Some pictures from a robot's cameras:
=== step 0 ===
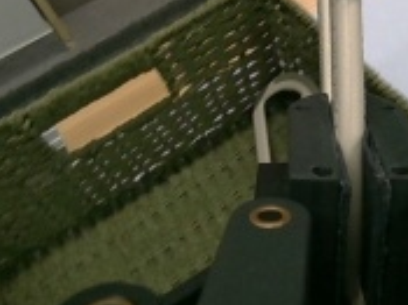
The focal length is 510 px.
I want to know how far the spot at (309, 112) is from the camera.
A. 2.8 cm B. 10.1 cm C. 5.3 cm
B
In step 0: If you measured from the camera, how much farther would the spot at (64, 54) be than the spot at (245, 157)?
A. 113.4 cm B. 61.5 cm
A
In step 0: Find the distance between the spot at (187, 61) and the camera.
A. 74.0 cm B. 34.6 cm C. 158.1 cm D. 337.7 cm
B
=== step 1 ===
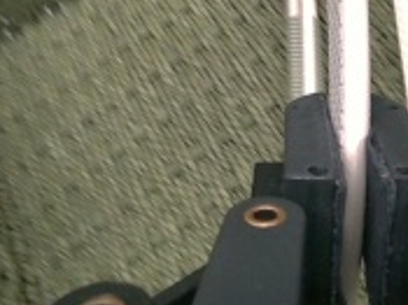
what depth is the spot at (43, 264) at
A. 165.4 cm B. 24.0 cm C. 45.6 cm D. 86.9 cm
B
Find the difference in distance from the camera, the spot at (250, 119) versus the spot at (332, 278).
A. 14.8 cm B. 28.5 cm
A
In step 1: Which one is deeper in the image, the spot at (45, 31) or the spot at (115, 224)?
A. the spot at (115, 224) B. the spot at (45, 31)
B
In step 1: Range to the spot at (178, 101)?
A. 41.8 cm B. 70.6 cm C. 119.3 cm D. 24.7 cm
D
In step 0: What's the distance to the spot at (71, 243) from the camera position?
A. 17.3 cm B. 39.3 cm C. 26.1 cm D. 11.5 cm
B
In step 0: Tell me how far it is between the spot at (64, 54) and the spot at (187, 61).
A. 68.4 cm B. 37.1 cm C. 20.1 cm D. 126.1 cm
D
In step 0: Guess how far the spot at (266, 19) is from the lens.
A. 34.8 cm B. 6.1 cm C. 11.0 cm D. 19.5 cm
A
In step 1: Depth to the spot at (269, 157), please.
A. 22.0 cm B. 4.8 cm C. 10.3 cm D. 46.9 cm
A
